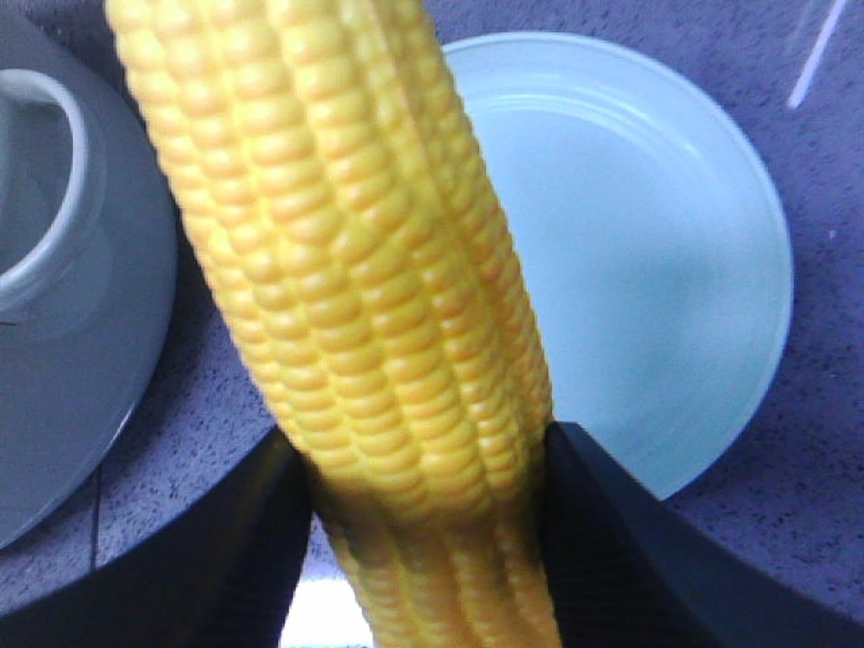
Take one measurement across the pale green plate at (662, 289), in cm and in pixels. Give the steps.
Actual size ≈ 16.3 cm
Opposite edges: (586, 38), (715, 460)
Size in pixels = √((715 − 586)² + (460 − 38)²) = 441 px
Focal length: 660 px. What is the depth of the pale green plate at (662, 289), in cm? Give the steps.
Depth = focal length × actual size ÷ size in pixels = 660 × 16.3 ÷ 441 = 24.4 cm
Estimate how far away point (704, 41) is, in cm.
28.3
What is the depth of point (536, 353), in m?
0.108
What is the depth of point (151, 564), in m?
0.072
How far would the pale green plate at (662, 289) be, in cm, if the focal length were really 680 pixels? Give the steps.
Depth = focal length × actual size ÷ size in pixels = 680 × 16.3 ÷ 441 = 25.1 cm
